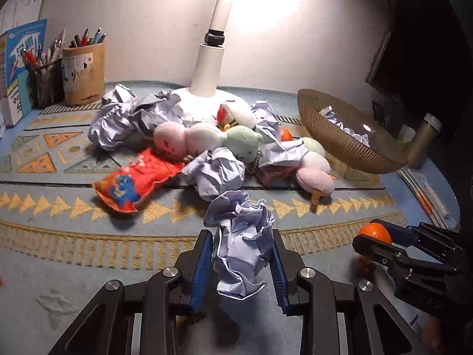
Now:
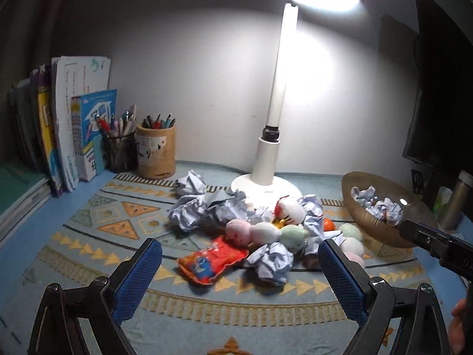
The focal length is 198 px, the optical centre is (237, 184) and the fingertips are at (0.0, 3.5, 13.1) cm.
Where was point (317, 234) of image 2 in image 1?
[274, 140]
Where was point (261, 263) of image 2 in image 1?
[201, 176]
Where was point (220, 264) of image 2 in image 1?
[146, 183]
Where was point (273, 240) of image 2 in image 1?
[215, 145]
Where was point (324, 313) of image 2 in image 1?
[293, 243]
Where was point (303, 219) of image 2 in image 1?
[255, 124]
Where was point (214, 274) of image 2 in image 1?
[140, 197]
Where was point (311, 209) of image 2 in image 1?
[263, 116]
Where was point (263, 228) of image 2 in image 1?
[201, 129]
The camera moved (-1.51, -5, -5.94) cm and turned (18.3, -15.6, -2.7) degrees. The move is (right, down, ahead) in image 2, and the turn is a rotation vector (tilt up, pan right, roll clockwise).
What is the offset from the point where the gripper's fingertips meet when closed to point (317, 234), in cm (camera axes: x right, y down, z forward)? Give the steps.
Same point in image 1: (274, 140)
Lens distortion: too large to triangulate
Depth ≈ 25.7 cm
Right of the camera ≈ 11.3 cm
Down from the camera ≈ 7.1 cm
Offset = (right, down, depth) - fingertips = (11.3, 7.1, 25.7) - (0.0, 3.5, 13.1) = (11.3, 3.6, 12.6) cm
Is that point where the fingertips would close? no
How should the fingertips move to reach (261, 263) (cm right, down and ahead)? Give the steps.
Same point in image 1: (201, 176)
Lens distortion: too large to triangulate
Depth ≈ 23.0 cm
Right of the camera ≈ 2.9 cm
Down from the camera ≈ 9.8 cm
Offset = (right, down, depth) - fingertips = (2.9, 9.8, 23.0) - (0.0, 3.5, 13.1) = (2.9, 6.3, 9.9) cm
Is that point where the fingertips would close? no
